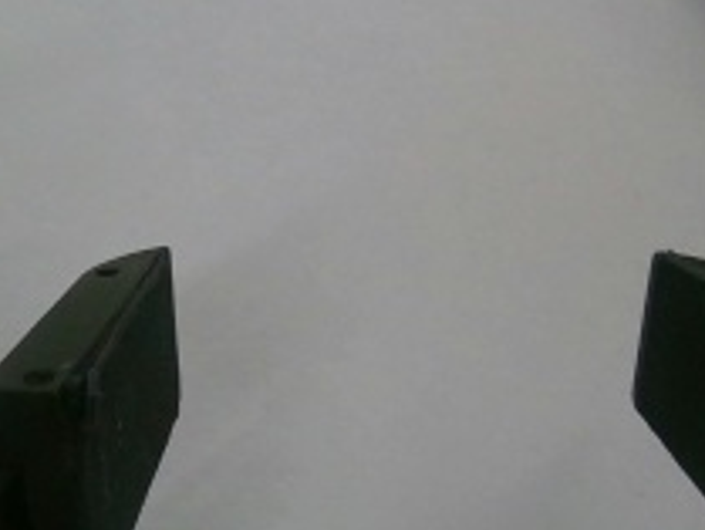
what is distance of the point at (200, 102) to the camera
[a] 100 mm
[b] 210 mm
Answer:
[b] 210 mm
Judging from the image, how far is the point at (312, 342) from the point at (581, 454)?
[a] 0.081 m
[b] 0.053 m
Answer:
[a] 0.081 m
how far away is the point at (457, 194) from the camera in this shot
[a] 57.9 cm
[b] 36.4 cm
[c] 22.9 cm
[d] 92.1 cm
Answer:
[c] 22.9 cm
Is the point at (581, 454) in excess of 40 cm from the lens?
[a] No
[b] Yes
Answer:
[a] No
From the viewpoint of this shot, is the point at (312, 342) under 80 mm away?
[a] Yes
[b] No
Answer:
[b] No
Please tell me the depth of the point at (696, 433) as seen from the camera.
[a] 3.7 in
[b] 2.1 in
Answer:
[a] 3.7 in
